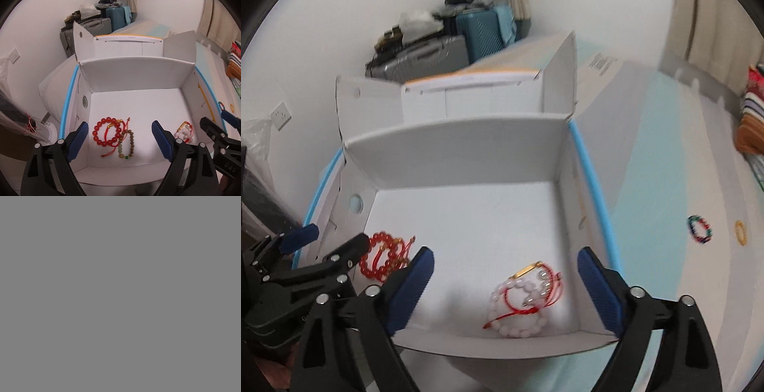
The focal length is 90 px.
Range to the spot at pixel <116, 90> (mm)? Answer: roughly 293 mm
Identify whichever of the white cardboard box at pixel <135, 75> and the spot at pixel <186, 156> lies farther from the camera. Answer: the white cardboard box at pixel <135, 75>
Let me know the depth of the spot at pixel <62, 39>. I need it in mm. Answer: roughly 570 mm
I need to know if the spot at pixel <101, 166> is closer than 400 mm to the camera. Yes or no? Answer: yes
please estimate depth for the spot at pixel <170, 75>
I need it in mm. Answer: roughly 244 mm
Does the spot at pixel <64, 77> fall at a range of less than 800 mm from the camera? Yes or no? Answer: yes
